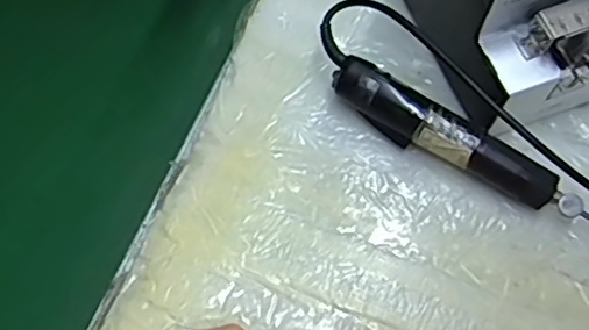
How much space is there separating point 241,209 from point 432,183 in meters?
0.159

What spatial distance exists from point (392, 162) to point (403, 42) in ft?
0.395

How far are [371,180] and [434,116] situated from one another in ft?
0.240

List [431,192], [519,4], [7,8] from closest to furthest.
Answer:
1. [519,4]
2. [431,192]
3. [7,8]

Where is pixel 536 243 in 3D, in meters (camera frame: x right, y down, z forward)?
(0.195, 0.063, 0.524)

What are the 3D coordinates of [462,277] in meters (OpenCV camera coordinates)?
(0.132, 0.088, 0.510)

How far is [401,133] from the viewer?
1.792 ft

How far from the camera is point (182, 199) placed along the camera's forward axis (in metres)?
0.532

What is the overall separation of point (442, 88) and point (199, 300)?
28.2 cm

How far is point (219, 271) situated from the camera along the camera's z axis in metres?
0.508

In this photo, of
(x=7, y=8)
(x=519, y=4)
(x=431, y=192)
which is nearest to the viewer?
(x=519, y=4)

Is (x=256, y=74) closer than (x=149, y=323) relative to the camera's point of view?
No

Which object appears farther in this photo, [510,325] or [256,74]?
[256,74]

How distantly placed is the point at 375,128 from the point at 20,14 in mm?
424

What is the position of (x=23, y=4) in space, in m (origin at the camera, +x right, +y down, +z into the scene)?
(-0.292, -0.174, 0.725)

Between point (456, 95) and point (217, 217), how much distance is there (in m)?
0.237

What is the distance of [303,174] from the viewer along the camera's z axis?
1.787 ft

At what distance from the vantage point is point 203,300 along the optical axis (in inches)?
19.64

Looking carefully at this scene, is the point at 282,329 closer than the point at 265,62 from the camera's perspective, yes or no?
Yes

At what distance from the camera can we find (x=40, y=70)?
742 millimetres

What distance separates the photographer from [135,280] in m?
0.506

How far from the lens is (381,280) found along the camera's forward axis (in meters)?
0.508
